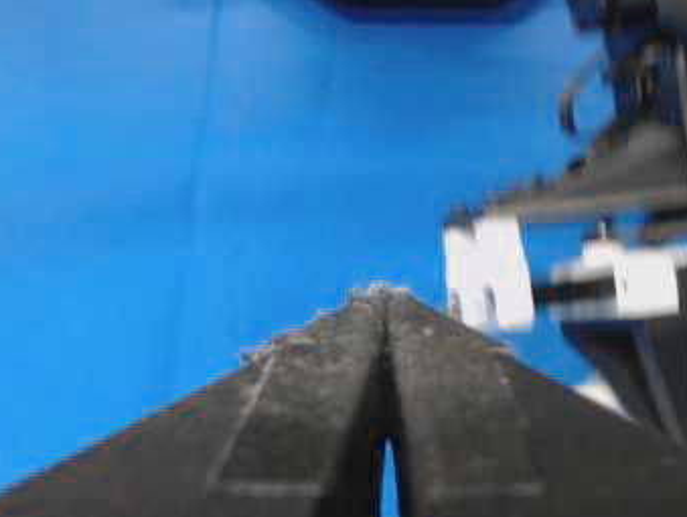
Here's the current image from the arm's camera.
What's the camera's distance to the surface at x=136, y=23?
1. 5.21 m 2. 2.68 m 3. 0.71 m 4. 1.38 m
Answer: 3. 0.71 m
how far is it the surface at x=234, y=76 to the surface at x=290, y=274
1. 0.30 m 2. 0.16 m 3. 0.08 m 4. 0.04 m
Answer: 2. 0.16 m
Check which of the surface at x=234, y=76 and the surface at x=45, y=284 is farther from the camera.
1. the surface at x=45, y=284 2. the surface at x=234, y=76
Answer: 2. the surface at x=234, y=76
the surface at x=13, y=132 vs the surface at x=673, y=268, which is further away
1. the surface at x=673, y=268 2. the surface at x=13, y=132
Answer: 2. the surface at x=13, y=132
